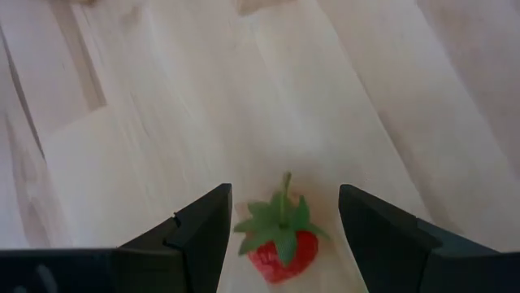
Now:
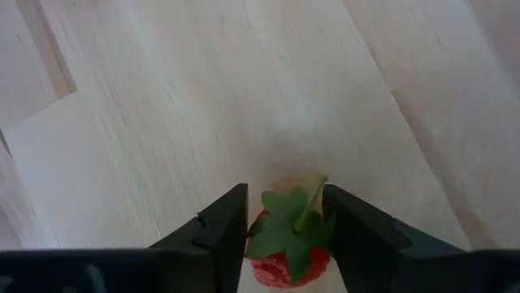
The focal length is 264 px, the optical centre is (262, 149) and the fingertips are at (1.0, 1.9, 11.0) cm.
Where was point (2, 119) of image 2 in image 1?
[40, 126]
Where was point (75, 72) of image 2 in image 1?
[106, 88]
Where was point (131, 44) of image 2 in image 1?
[155, 65]
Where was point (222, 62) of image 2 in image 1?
[232, 83]
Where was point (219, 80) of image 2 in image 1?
[230, 98]
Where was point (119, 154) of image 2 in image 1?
[140, 160]
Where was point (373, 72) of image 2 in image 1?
[361, 97]
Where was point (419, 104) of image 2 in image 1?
[401, 125]
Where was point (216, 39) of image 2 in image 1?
[229, 63]
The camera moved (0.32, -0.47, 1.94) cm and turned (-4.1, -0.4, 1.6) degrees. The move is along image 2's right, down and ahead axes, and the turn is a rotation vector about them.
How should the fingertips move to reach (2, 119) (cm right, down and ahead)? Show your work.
In image 1: (40, 126)
Lens distortion: small
With the camera's turn undone = (40, 126) rotated by (4.1, 0.4, -1.6) degrees = (41, 113)
Parallax in x = 41 - 2 = 39 px
Pixels from centre = 41 - 262 = -221 px
Depth = (focal length × move right - pixels from centre × move ahead) / parallax = (264 × 0.32 - (-221) × 1.94) / 39 = (84.48 - (-428.74)) / 39 = 513.22 / 39 = 13.2 cm
Right of the camera = (x - centre x) × depth / focal length = (2 - 262) × 13.2 / 264 = -13.0 cm
Down from the camera = (y - centre y) × depth / focal length = (119 - 149) × 13.2 / 264 = -1.5 cm
From the fingertips = (right, down, depth) - fingertips = (-13.0, -1.5, 13.2) - (1.0, 1.9, 11.0) = (-14.0, -3.4, 2.2) cm
Is that point where the fingertips would close? no
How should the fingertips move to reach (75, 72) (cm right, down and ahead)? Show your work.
In image 1: (106, 88)
Lens distortion: small
With the camera's turn undone = (106, 88) rotated by (4.1, 0.4, -1.6) degrees = (104, 72)
Parallax in x = 104 - 75 = 29 px
Pixels from centre = 104 - 262 = -158 px
Depth = (focal length × move right - pixels from centre × move ahead) / parallax = (264 × 0.32 - (-158) × 1.94) / 29 = (84.48 - (-306.52)) / 29 = 391 / 29 = 13.5 cm
Right of the camera ≈ -9.7 cm
Down from the camera ≈ -4.0 cm
From the fingertips = (right, down, depth) - fingertips = (-9.7, -4.0, 13.5) - (1.0, 1.9, 11.0) = (-10.7, -5.9, 2.5) cm
Is that point where the fingertips would close? no
